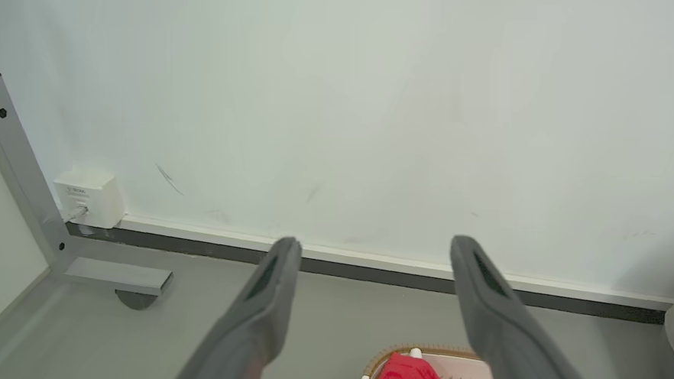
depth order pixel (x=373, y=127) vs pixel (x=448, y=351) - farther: Pixel (x=373, y=127)
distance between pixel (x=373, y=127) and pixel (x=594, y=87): 318 mm
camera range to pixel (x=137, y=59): 591 mm
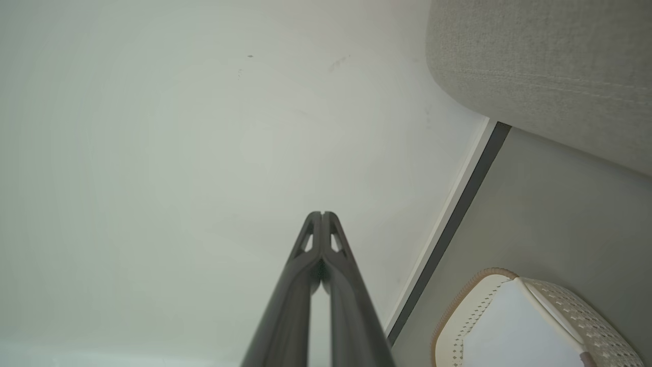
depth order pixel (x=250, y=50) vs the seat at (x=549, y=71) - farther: Pixel (x=250, y=50)
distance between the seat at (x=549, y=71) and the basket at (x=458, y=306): 443 mm
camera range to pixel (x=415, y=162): 599 mm
